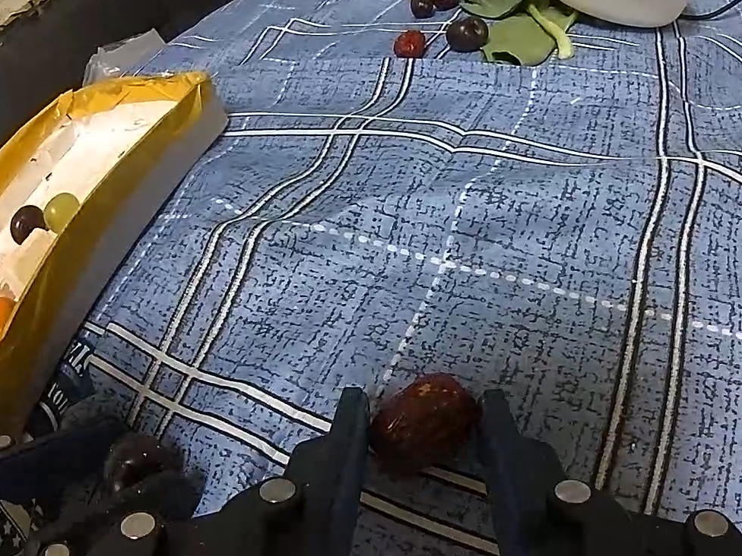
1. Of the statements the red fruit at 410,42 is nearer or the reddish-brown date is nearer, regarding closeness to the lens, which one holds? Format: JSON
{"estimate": "the reddish-brown date is nearer"}
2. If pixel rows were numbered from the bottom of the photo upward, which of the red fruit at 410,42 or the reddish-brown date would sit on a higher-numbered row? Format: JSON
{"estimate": "the red fruit"}
